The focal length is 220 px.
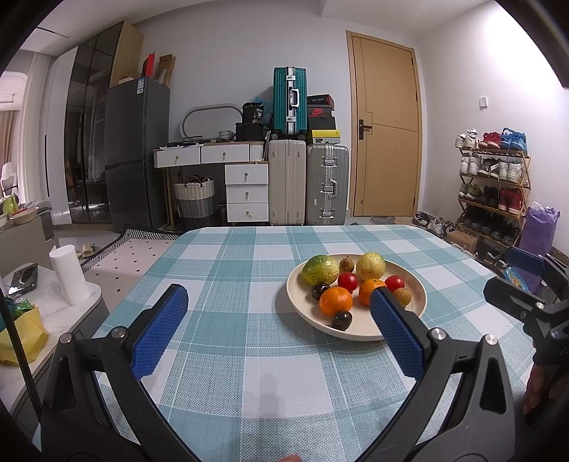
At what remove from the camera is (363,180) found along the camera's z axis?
2.224 m

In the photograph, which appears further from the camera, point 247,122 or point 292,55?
point 292,55

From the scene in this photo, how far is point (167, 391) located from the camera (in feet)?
0.445

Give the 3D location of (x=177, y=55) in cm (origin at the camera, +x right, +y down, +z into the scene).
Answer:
(-111.9, -185.2, 169.0)

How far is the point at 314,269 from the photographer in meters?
0.295

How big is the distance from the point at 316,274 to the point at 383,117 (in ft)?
7.823

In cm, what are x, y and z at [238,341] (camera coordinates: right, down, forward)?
(-4.5, 13.1, 21.3)

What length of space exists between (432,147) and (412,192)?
2.049ft

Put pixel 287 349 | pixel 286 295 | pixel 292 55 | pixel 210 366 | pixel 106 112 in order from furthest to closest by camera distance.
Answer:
pixel 292 55, pixel 106 112, pixel 286 295, pixel 287 349, pixel 210 366

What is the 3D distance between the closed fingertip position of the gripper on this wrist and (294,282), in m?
0.181

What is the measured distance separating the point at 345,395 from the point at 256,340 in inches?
4.47

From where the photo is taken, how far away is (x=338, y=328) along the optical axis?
21.5 cm

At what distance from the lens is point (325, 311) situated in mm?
242

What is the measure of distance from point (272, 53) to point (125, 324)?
8.040 ft

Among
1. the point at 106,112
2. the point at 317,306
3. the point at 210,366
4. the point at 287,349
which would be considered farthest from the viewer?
the point at 106,112

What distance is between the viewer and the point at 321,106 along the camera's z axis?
66.96 inches

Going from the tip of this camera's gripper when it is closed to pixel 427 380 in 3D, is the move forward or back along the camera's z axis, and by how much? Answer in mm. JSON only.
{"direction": "back", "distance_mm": 91}

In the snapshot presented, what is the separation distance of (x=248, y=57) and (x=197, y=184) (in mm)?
1450

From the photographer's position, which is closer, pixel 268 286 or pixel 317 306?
pixel 317 306

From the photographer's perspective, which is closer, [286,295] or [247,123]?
[286,295]

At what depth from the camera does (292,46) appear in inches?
68.83

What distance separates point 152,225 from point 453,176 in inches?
118.55

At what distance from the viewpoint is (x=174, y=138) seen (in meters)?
1.983

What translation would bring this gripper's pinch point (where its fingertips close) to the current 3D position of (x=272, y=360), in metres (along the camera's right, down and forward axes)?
(-0.007, 0.104, 0.059)

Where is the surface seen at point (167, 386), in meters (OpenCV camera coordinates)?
(-0.104, 0.153, 0.142)

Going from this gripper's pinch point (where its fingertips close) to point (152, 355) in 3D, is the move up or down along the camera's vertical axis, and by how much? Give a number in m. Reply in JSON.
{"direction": "down", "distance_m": 0.017}

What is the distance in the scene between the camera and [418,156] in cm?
214.8
